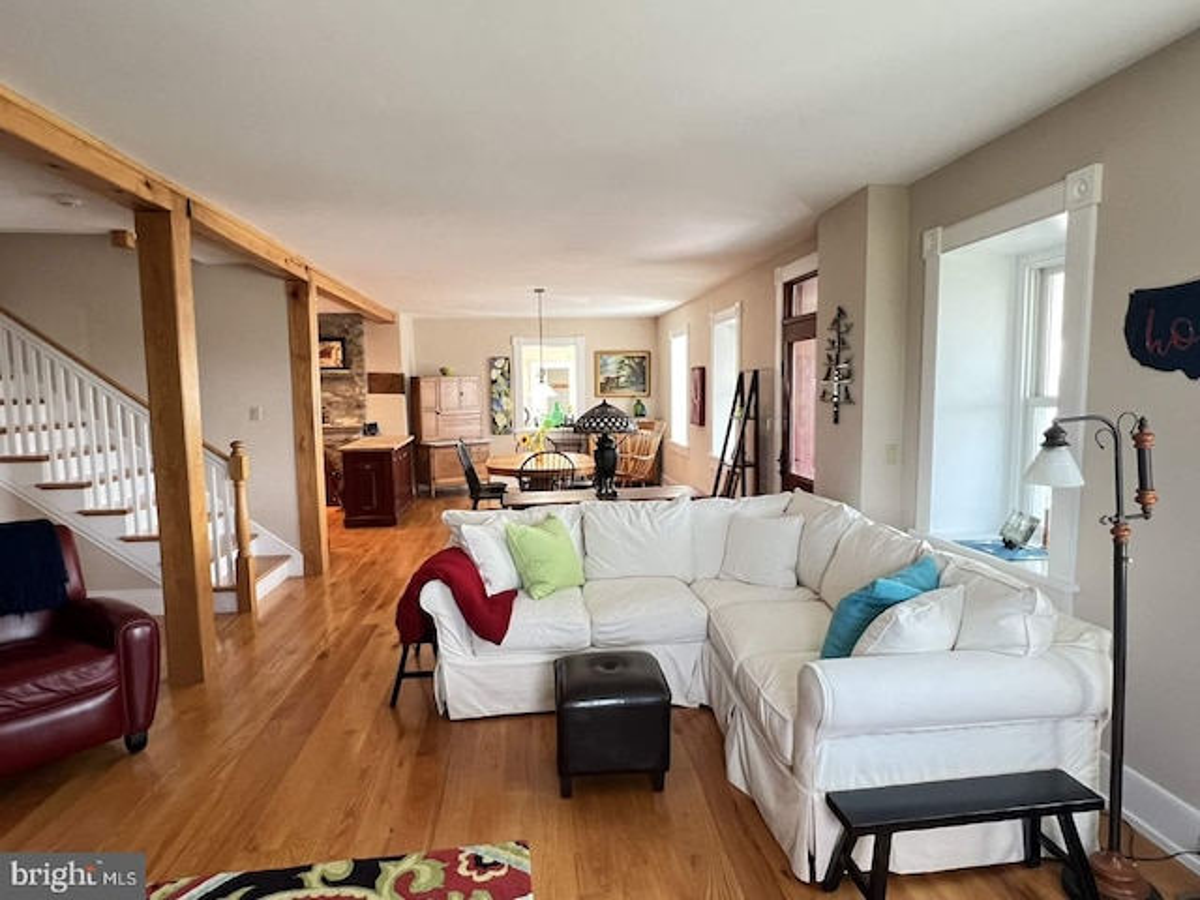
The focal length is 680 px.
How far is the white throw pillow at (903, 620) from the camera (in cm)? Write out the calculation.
Endpoints: (860, 637), (959, 630)
True size ≈ 31.5 cm
Size in pixels = sqrt((959 - 860)^2 + (637 - 630)^2) = 99 px
Distance from the camera = focal length * true size / size in pixels = 680 * 31.5 / 99 = 216.4 cm
